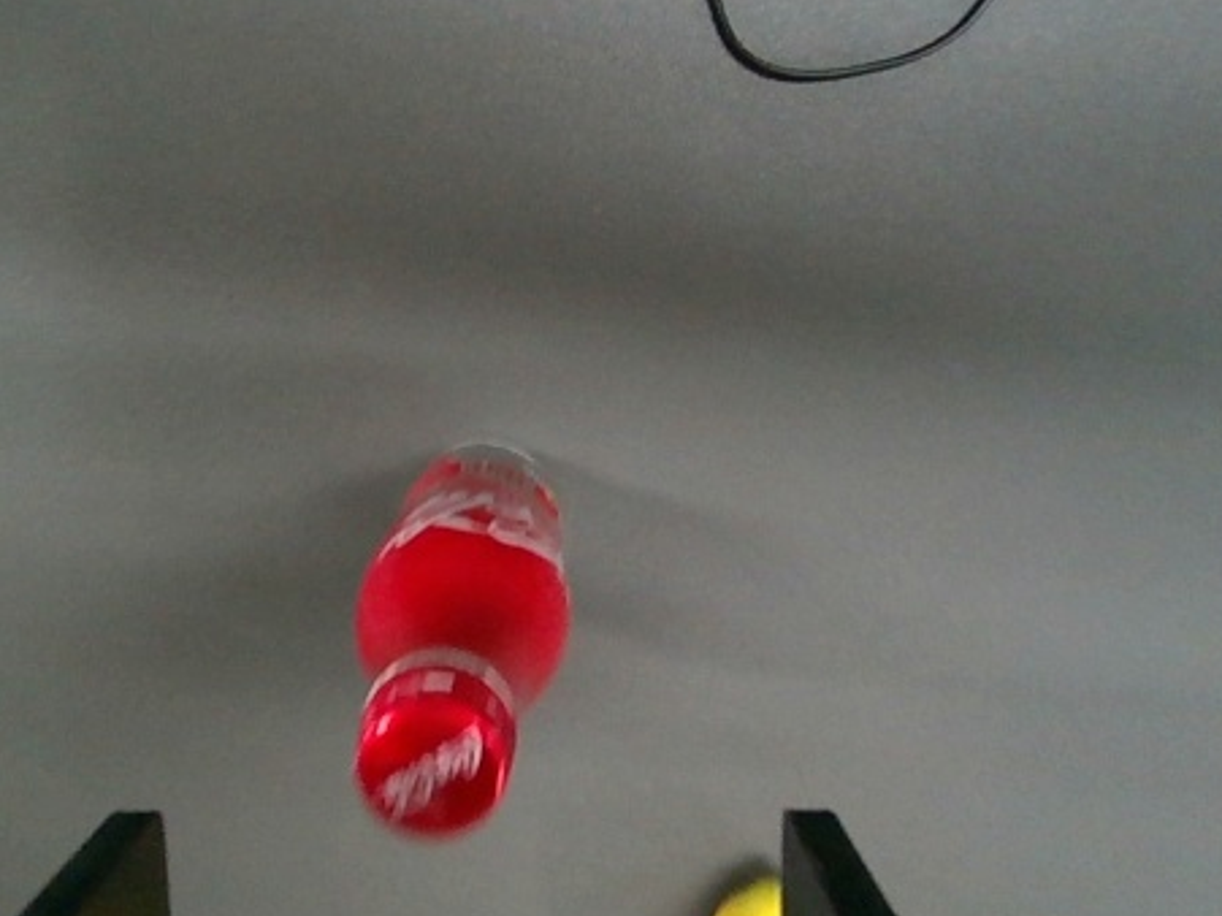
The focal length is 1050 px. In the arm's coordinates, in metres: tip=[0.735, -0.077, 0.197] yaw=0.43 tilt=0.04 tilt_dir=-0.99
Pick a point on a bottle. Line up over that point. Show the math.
Bottle: at (464, 600)
Spot straight below the gripper: (470, 758)
Offset right in the image ≈ -0.002 m
Offset up in the image ≈ 0.014 m
Image right, in the arm's axes = (cos(yaw), sin(yaw)) = (cos(0.43), sin(0.43)) = (0.909, 0.417)
Image up, in the arm's axes = (-sin(yaw), cos(yaw)) = (-0.417, 0.909)
Move = offset right × image right + offset up × image up = -0.002 × (0.909, 0.417) + 0.014 × (-0.417, 0.909) = (-0.008, 0.012) m
Target = tip + move = (0.735, -0.077) + (-0.008, 0.012) = (0.727, -0.065) m
Length of the move = √((-0.008)² + 0.012²) = 0.014 m
Lined up already (within 0.02 m)? 0.014 < 0.02, so yes
